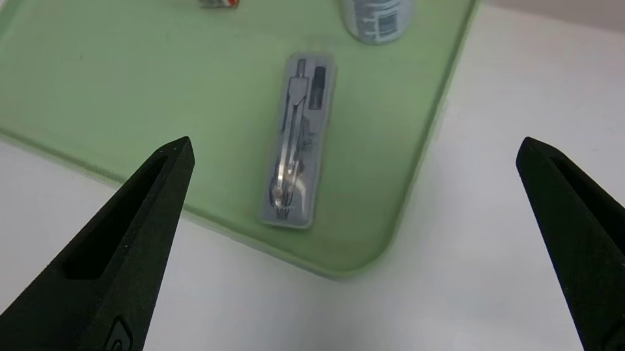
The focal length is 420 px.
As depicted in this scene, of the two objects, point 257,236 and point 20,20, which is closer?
point 257,236

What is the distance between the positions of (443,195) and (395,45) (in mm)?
116

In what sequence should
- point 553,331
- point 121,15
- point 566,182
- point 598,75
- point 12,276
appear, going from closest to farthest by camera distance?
point 566,182 → point 553,331 → point 598,75 → point 12,276 → point 121,15

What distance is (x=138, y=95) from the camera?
0.333 metres

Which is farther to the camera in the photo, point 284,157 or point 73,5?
point 73,5

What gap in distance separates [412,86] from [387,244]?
0.370 feet

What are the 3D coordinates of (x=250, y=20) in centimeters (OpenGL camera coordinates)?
(-4.9, 12.4, -33.5)

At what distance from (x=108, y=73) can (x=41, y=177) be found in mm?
97

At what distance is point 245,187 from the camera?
29.7 centimetres

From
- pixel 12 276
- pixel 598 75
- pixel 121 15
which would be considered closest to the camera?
pixel 598 75

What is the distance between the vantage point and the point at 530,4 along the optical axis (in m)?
0.302

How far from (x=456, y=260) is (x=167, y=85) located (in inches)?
9.76

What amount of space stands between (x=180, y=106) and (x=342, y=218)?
0.152 m

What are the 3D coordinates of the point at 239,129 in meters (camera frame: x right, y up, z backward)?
(-0.053, 0.034, -0.310)

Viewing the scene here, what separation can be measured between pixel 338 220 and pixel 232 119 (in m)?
0.110

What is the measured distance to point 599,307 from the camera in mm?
80

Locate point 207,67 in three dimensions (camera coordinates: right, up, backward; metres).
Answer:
(-0.082, 0.085, -0.330)

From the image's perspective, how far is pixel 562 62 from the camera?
28.6cm

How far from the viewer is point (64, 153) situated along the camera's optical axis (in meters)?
0.328

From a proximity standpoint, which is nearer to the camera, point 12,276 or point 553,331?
point 553,331

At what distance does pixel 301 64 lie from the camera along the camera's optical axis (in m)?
0.301

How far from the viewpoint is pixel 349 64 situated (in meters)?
0.310

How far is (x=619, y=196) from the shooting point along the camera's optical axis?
257 mm
